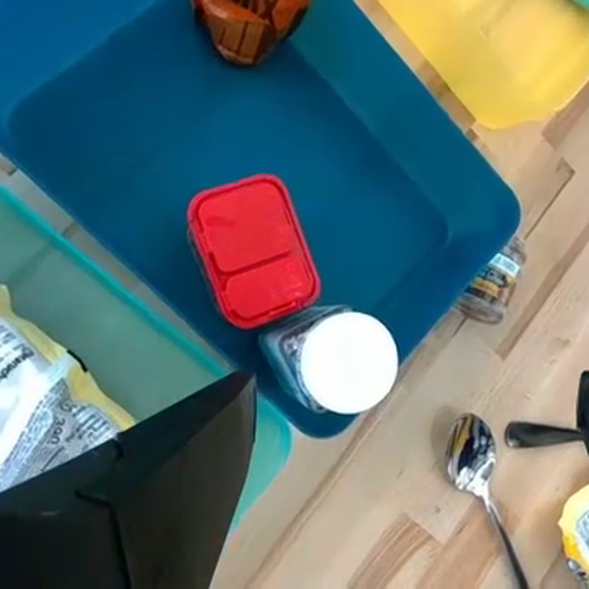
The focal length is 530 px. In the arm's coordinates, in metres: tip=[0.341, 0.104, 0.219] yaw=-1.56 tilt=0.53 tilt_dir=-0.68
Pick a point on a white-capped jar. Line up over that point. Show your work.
White-capped jar: pixel (328, 349)
Going straight down, the gripper lands at: (295, 357)
Offset right in the image ≈ 0.013 m
Offset up in the image ≈ 0.003 m
Image right, in the arm's axes = (cos(yaw), sin(yaw)) = (cos(-1.56), sin(-1.56)) = (0.011, -1.000)
Image up, in the arm's axes = (-sin(yaw), cos(yaw)) = (1.000, 0.011)
Move = offset right × image right + offset up × image up = 0.013 × (0.011, -1.000) + 0.003 × (1.000, 0.011) = (0.003, -0.013) m
New position = tip + move = (0.341, 0.104) + (0.003, -0.013) = (0.344, 0.091) m
Length of the move = √(0.003² + (-0.013)²) = 0.013 m
Lined up before the move (within 0.02 m)? 0.013 < 0.02, so yes
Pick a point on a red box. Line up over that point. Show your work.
Red box: pixel (244, 228)
Going straight down, the gripper lands at: (295, 357)
Offset right in the image ≈ -0.020 m
Offset up in the image ≈ 0.058 m
Image right, in the arm's axes = (cos(yaw), sin(yaw)) = (cos(-1.56), sin(-1.56)) = (0.011, -1.000)
Image up, in the arm's axes = (-sin(yaw), cos(yaw)) = (1.000, 0.011)
Move = offset right × image right + offset up × image up = -0.020 × (0.011, -1.000) + 0.058 × (1.000, 0.011) = (0.058, 0.021) m
New position = tip + move = (0.341, 0.104) + (0.058, 0.021) = (0.399, 0.125) m
Length of the move = √(0.058² + 0.021²) = 0.062 m
Lined up before the move (within 0.02 m)? 0.062 ≥ 0.02, so no
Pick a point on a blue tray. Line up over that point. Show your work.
Blue tray: pixel (92, 82)
Going straight down, the gripper lands at: (295, 357)
Offset right in the image ≈ -0.098 m
Offset up in the image ≈ 0.152 m
Image right, in the arm's axes = (cos(yaw), sin(yaw)) = (cos(-1.56), sin(-1.56)) = (0.011, -1.000)
Image up, in the arm's axes = (-sin(yaw), cos(yaw)) = (1.000, 0.011)
Move = offset right × image right + offset up × image up = -0.098 × (0.011, -1.000) + 0.152 × (1.000, 0.011) = (0.151, 0.100) m
New position = tip + move = (0.341, 0.104) + (0.151, 0.100) = (0.492, 0.204) m
Length of the move = √(0.151² + 0.100²) = 0.181 m
Lined up before the move (within 0.02 m)? 0.181 ≥ 0.02, so no
